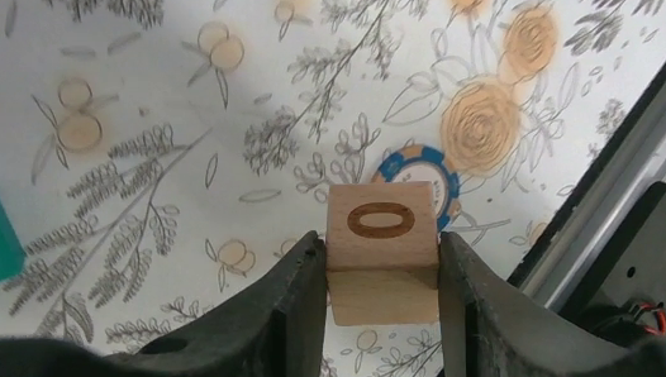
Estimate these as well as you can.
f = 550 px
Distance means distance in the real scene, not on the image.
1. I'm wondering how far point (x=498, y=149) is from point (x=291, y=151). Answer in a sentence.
The estimated distance from point (x=498, y=149) to point (x=291, y=151) is 90 millimetres.
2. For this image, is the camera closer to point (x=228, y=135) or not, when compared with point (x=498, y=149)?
Yes.
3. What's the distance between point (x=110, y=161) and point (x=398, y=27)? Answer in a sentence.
The distance of point (x=110, y=161) from point (x=398, y=27) is about 104 millimetres.
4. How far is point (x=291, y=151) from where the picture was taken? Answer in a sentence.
Point (x=291, y=151) has a depth from the camera of 188 millimetres.
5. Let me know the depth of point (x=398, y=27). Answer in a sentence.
The distance from the camera to point (x=398, y=27) is 191 millimetres.
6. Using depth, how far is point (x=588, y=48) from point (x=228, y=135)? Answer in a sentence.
Going straight from point (x=588, y=48) to point (x=228, y=135) covers 159 millimetres.
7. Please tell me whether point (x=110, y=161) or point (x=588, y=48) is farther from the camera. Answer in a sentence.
Of point (x=110, y=161) and point (x=588, y=48), the more distant from the viewpoint is point (x=588, y=48).
